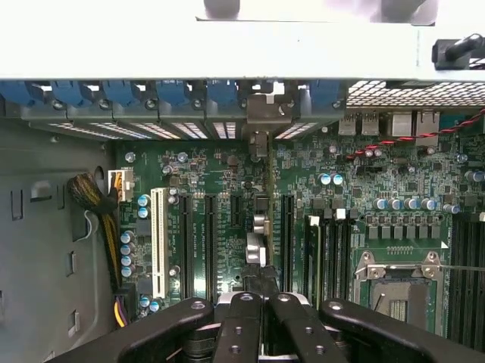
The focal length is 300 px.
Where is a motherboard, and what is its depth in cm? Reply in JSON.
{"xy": [358, 230], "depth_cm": 24.4}
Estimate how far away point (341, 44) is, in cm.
8.9
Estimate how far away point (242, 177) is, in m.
0.241
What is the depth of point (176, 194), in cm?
23.8
